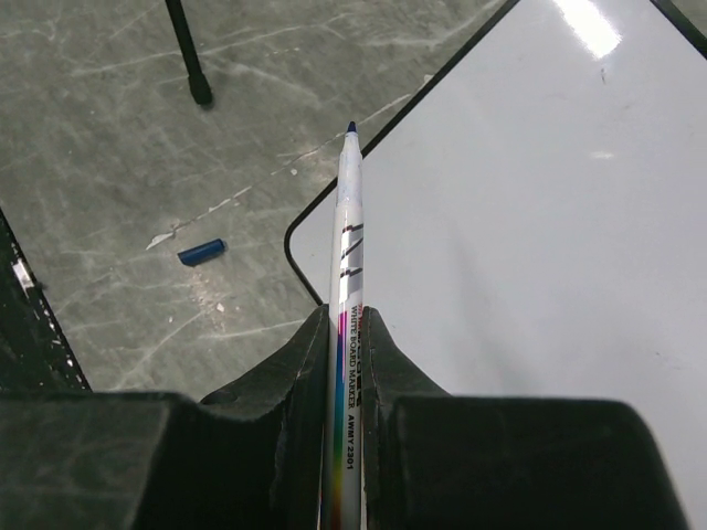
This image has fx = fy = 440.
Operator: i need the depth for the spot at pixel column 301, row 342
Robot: 11.1 cm.
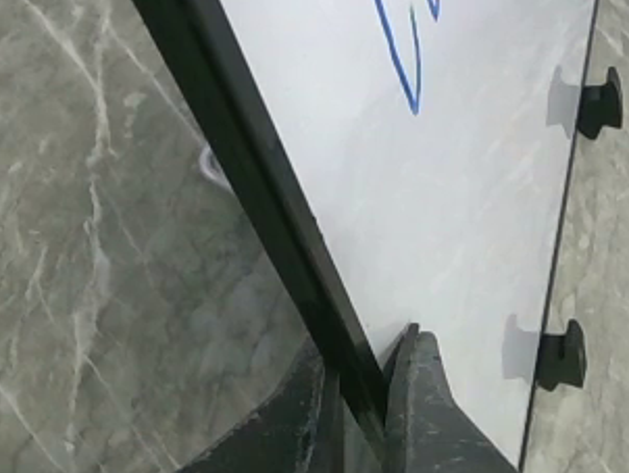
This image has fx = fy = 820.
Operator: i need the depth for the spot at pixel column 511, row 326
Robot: 25.9 cm.
